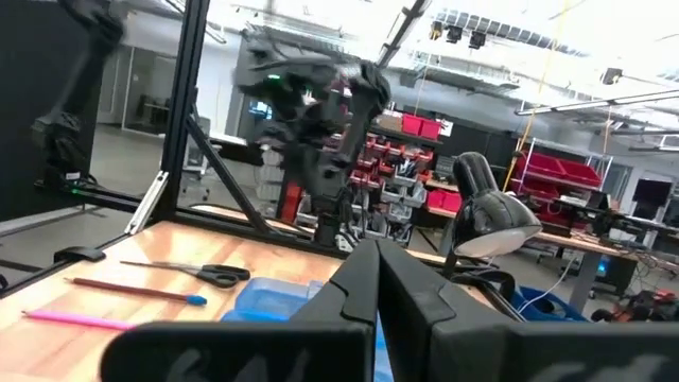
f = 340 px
> What's the distance from the claw tips to the pink pen, in mm? Number only.
429
